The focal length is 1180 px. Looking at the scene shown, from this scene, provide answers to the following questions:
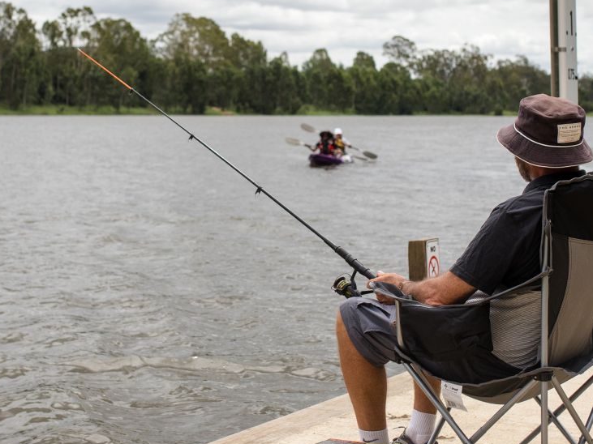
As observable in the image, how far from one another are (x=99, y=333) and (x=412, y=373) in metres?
7.52

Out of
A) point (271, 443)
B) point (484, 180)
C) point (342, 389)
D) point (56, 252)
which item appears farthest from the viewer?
point (484, 180)

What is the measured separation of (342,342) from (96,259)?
1350 centimetres

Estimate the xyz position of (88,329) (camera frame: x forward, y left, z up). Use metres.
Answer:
(12.13, 2.16, -1.11)

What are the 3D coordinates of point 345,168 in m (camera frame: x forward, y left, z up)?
(45.90, -1.89, 2.04)

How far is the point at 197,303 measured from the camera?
45.7 feet

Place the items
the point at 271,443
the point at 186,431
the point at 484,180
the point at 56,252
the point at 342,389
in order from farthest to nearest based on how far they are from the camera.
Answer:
the point at 484,180, the point at 56,252, the point at 342,389, the point at 186,431, the point at 271,443

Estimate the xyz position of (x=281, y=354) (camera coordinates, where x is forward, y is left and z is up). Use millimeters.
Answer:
(10854, 135, -1221)

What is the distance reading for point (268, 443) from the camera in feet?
19.3

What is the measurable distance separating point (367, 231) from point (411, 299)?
18913 mm

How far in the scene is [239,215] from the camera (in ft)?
84.2

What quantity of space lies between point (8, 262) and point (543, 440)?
14310mm

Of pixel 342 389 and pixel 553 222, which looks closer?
pixel 553 222

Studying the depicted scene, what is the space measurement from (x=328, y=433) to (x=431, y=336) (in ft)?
5.21

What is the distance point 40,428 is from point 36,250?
11.4 m

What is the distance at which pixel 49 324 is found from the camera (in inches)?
487

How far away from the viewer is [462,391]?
4637mm

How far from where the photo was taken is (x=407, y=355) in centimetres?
470

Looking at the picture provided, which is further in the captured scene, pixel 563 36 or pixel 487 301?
pixel 563 36

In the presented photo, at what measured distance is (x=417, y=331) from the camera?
463 cm

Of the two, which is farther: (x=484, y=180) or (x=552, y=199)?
(x=484, y=180)

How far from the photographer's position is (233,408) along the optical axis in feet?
28.9

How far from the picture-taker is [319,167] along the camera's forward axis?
44.3 meters
